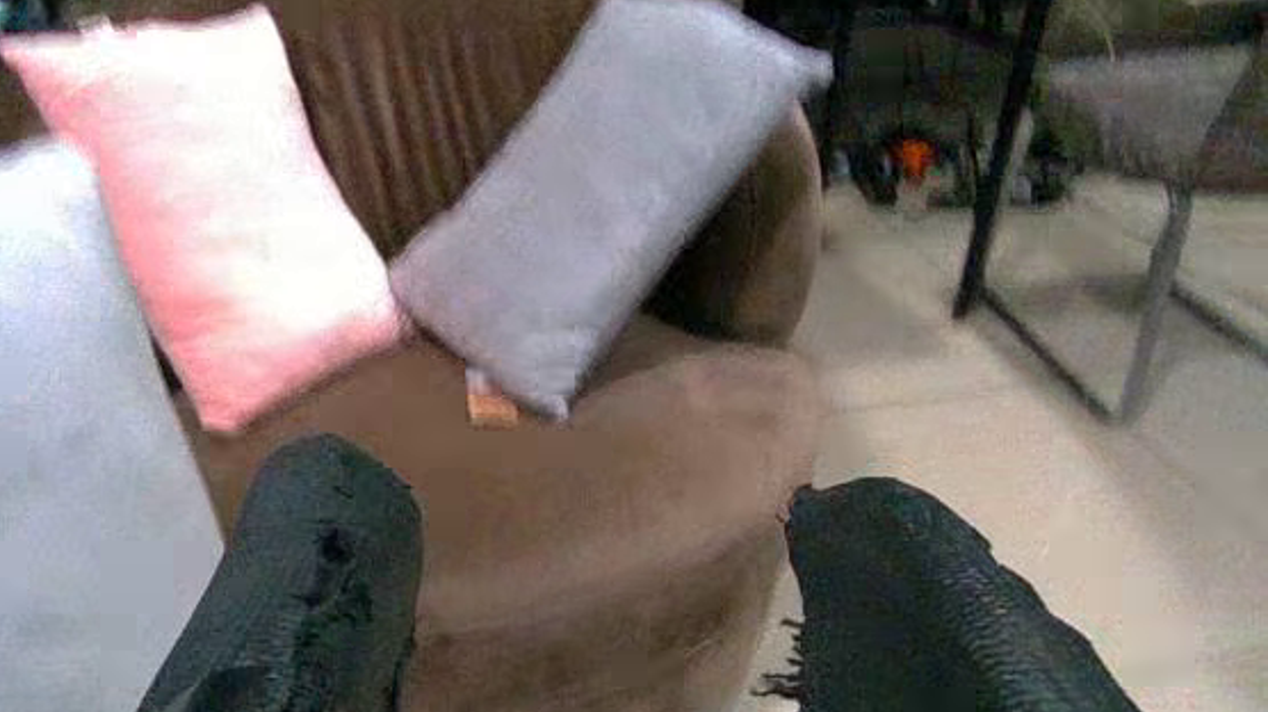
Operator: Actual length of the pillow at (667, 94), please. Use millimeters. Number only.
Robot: 392
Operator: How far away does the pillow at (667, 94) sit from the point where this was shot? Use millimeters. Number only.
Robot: 824
